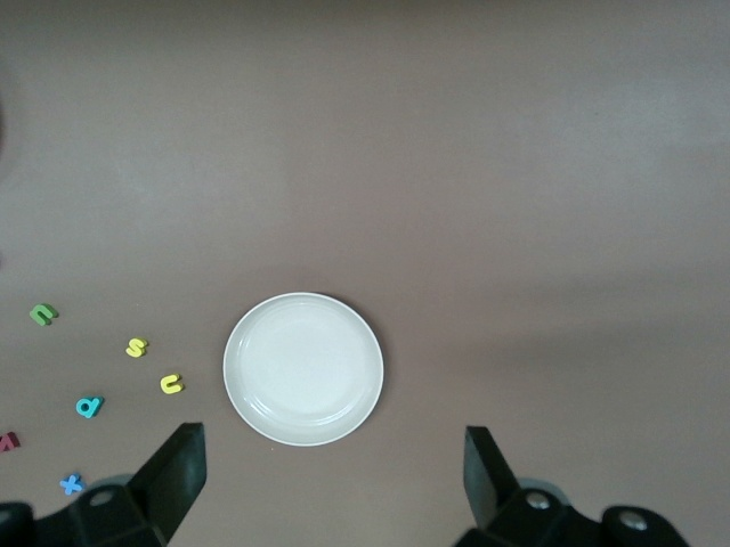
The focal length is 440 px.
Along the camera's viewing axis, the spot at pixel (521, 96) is 20.2 in out.
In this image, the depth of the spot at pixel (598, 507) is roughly 22.9 in.
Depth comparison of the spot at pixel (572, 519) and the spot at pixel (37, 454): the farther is the spot at pixel (37, 454).
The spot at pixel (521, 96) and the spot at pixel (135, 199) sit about 19.0 in from each other.
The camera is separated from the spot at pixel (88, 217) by 21.5 in.
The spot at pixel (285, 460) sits 23.1 in from the camera.
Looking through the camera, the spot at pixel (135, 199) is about 21.3 in away.
